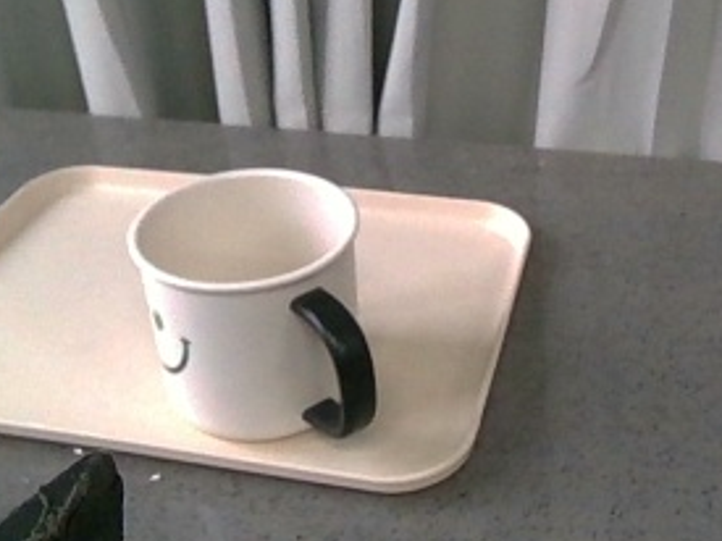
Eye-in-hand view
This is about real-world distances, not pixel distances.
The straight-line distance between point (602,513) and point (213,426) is seventeen centimetres.
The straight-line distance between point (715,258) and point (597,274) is seven centimetres.
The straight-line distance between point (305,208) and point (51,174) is twenty-four centimetres.
